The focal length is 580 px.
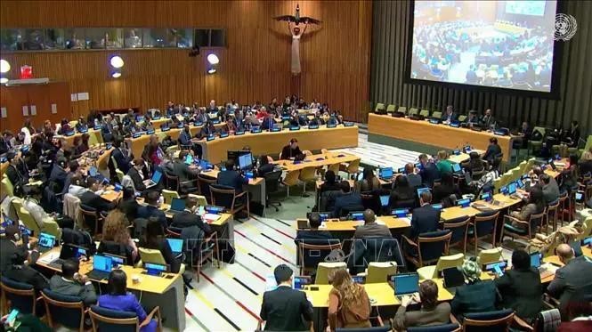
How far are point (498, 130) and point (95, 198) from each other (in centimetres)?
1159

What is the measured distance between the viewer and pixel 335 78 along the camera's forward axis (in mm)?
24891

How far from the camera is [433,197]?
1085cm

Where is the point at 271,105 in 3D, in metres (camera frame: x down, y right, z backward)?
(-2.34, -0.93, -22.47)

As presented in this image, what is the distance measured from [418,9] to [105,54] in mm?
11549

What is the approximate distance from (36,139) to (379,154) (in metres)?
10.0

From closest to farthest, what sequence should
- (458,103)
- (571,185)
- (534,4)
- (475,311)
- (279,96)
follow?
(475,311) → (571,185) → (534,4) → (458,103) → (279,96)

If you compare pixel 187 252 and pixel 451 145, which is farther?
pixel 451 145

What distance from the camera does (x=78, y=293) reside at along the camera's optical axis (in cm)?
670

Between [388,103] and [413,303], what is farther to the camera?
[388,103]

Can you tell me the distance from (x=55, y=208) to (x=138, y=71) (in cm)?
1194

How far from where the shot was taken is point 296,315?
19.9ft

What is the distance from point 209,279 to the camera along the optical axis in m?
9.27

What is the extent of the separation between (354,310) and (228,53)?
19540mm

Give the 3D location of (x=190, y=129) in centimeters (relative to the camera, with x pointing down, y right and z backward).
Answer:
(-112, -323, -1784)

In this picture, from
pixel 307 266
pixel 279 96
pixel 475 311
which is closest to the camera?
pixel 475 311

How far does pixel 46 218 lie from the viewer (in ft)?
30.4

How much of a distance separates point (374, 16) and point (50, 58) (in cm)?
1254

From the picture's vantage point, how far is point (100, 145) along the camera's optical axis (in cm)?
1559

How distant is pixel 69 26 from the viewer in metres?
20.2

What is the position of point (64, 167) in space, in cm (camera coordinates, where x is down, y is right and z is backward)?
(4, -488, -1223)

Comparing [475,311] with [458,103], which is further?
[458,103]

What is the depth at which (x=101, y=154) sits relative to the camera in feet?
47.2
